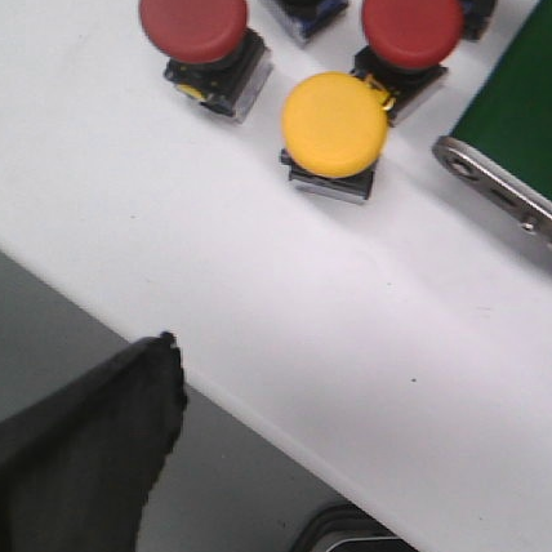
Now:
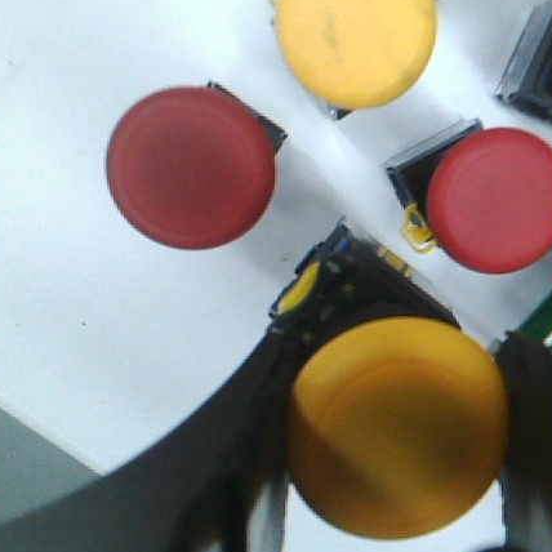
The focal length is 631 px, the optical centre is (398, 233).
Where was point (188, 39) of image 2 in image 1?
hidden
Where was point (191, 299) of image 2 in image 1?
[212, 195]
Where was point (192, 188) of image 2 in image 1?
[195, 19]
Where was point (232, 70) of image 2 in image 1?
hidden
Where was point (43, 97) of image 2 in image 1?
[102, 57]
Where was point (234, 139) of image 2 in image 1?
out of view
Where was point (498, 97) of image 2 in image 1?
hidden
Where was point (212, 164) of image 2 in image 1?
[206, 3]
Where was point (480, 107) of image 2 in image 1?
hidden
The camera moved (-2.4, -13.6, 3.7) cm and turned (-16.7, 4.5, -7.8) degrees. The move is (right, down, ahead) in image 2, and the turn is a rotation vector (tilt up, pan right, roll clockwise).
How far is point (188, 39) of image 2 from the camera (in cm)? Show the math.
Match in image 1: hidden, so can't triangulate
Depth by eye ≈ 21.2 cm
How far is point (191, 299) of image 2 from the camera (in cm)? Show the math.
Match in image 1: (212, 195)
Lens distortion: small
Without the rotation = (212, 195) rotated by (16.7, -4.5, 7.8) degrees = (162, -34)
Disparity in y = -34 - 299 = -333 px
Pixels from centre = -34 - 233 = -267 px
Depth = (focal length · move down - pixels from centre · move ahead) / disparity = (631 · (-13.6) - (-267) · 3.7) / (-333) = (-8581.6 - (-987.9)) / (-333) = -7593.7 / (-333) = 22.8 cm
